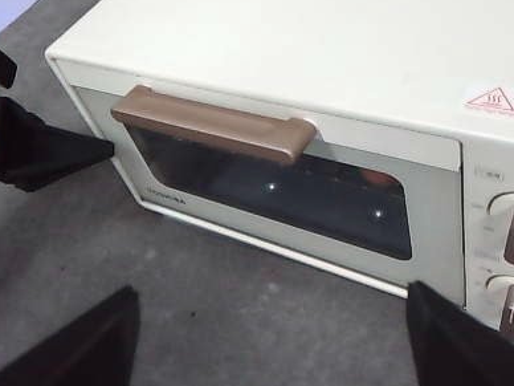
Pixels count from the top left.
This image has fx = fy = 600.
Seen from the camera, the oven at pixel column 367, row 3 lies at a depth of 36.9 cm.
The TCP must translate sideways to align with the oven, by 5.9 cm to the right.
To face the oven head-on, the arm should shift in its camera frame up.
